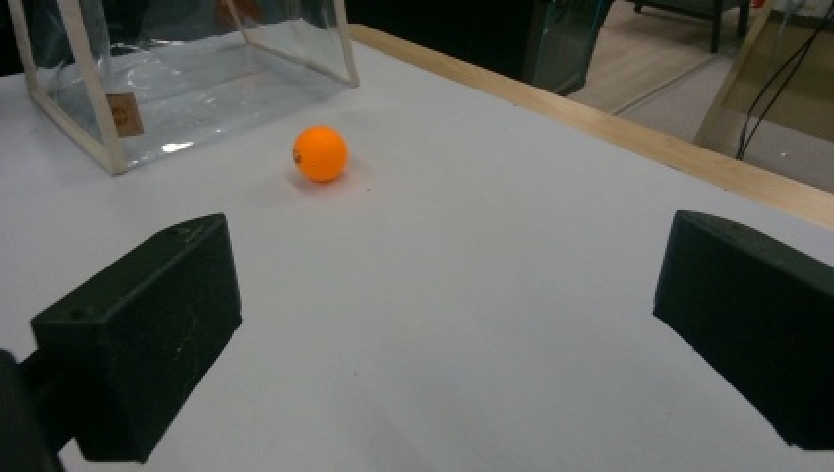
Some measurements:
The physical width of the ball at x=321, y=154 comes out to 3.8 centimeters.
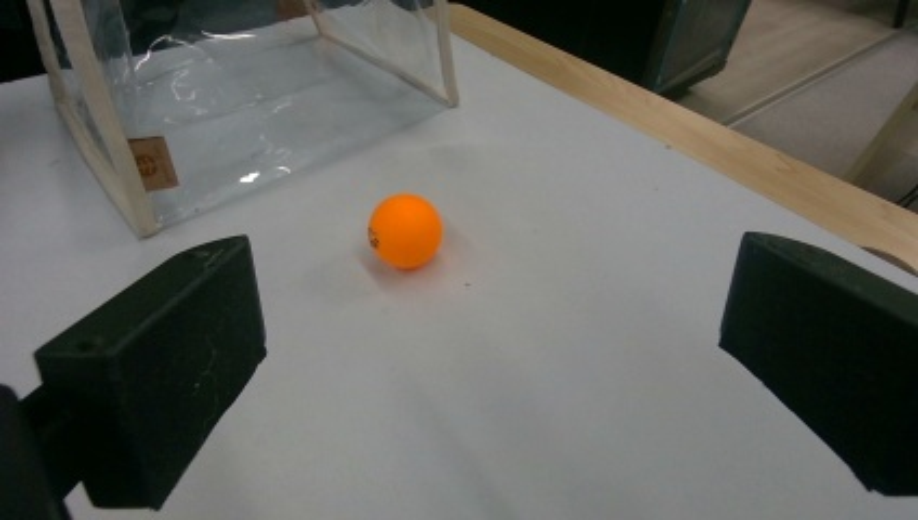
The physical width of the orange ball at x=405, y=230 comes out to 3.9 centimeters.
